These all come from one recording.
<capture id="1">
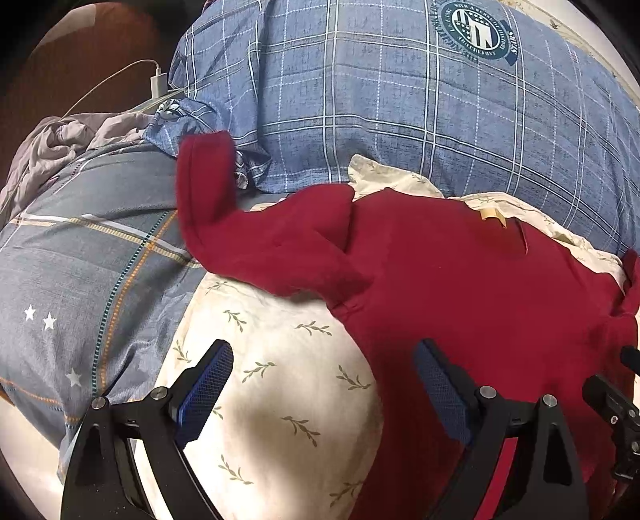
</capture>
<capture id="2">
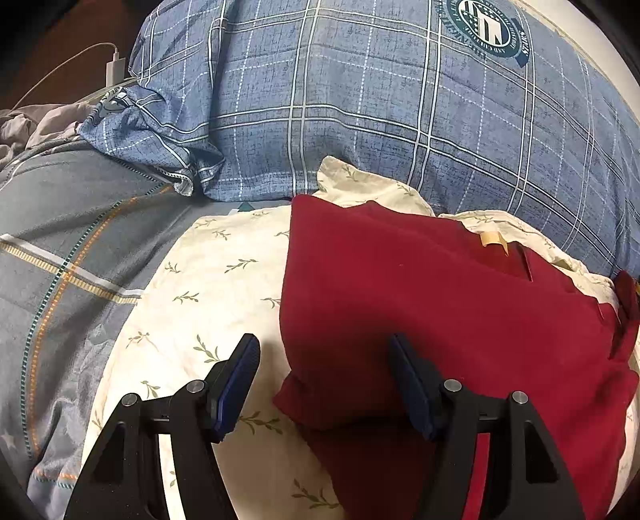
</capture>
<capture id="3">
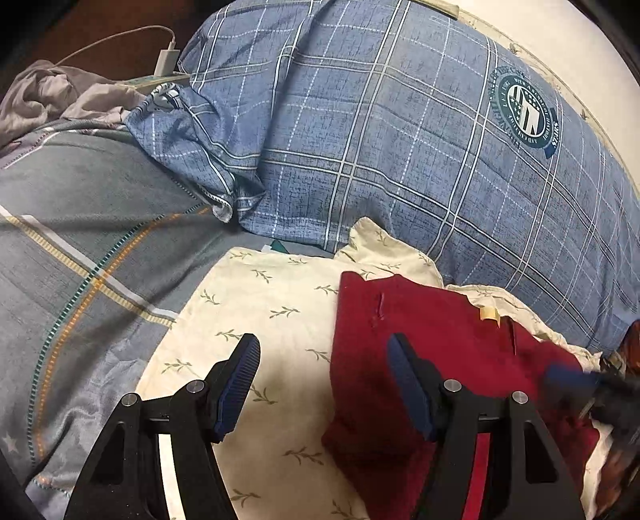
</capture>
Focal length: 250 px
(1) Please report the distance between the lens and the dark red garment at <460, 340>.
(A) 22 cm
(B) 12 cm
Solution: A
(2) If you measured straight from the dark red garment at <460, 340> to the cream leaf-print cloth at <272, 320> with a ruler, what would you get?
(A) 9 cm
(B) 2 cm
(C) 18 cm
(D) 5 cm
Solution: C
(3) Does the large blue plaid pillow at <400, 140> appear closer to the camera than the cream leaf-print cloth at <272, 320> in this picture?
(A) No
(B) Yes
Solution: A
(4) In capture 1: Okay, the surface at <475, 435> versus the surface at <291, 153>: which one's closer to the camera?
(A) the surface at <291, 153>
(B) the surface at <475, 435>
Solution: B
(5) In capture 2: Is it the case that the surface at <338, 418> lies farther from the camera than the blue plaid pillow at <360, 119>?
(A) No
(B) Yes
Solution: A
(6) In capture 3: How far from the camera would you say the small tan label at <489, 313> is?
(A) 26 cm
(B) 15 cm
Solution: A
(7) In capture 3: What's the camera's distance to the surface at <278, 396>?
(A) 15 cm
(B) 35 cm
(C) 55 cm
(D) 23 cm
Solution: A
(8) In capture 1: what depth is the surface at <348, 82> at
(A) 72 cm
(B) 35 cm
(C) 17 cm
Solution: B
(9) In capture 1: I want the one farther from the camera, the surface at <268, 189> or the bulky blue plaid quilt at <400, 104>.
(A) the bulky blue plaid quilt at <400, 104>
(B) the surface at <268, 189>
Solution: B
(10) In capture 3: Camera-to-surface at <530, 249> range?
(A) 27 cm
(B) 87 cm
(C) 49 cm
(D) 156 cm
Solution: A
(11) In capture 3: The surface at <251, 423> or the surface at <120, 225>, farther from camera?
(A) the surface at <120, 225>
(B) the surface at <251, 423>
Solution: A
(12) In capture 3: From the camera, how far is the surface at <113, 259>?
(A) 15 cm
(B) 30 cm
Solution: A
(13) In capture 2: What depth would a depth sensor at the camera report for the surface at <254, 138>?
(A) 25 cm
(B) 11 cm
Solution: A
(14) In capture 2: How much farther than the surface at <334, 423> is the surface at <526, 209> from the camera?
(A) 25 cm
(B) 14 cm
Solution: B
